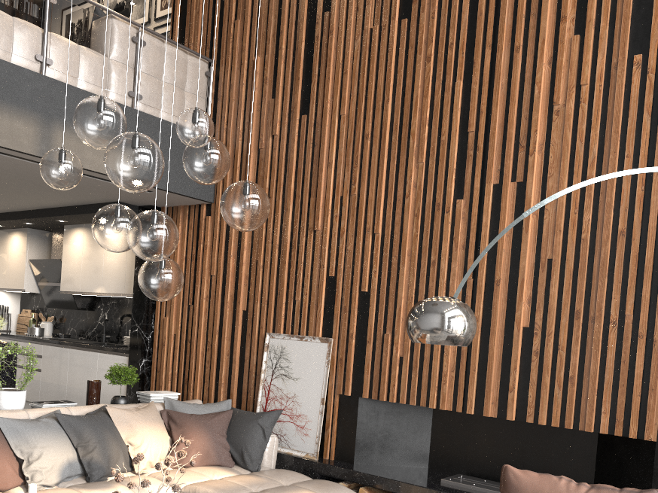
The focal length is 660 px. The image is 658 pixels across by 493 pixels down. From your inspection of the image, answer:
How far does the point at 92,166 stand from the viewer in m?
5.38

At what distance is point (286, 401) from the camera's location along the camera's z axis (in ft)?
17.9

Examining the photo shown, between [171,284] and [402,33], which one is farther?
[402,33]

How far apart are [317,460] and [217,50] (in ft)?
13.2

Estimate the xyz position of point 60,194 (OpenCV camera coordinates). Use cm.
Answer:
(-264, -50, 657)

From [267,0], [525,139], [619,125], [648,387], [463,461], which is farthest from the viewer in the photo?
[267,0]

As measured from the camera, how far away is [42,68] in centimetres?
517

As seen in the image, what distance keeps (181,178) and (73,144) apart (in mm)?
1093

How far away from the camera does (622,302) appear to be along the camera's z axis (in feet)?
13.4

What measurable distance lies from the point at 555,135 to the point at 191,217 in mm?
3532

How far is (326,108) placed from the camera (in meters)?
5.70

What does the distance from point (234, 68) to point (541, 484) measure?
4740 millimetres

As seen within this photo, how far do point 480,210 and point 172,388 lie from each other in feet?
11.6

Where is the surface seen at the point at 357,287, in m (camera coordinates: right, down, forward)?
(0.23, 0.33, 5.27)

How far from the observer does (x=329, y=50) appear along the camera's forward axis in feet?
18.9

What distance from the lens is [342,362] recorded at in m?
5.25

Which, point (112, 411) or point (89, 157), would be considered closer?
point (112, 411)

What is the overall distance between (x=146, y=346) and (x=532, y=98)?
4.29 m

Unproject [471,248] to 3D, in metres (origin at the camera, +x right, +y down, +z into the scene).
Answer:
(1.00, 0.02, 4.73)

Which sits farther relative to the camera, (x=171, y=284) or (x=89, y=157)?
(x=89, y=157)

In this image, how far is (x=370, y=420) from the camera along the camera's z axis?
202 inches

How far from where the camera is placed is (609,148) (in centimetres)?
430

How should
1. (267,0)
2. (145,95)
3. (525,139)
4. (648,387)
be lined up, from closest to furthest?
(648,387), (525,139), (145,95), (267,0)
